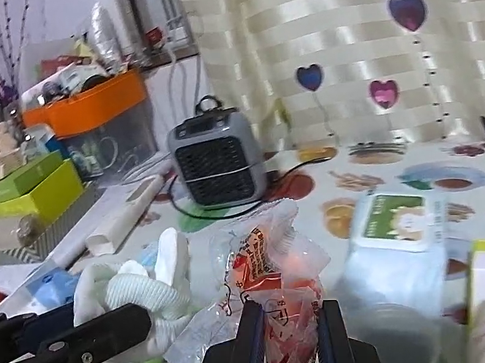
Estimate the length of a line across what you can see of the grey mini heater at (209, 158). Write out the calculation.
Actual size ≈ 11.6 cm
Endpoints: (177, 173), (255, 138)
Size in the image = sqrt((255 - 177)^2 + (173 - 138)^2) = 85 px
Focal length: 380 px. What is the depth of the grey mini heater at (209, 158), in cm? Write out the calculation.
Depth = focal length * actual size / size in the image = 380 * 11.6 / 85 = 51.9 cm
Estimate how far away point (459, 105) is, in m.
0.56
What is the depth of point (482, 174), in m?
0.46
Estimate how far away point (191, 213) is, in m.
0.55
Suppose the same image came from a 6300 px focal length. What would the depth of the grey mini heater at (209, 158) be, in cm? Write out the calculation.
Depth = focal length * actual size / size in the image = 6300 * 11.6 / 85 = 859.8 cm
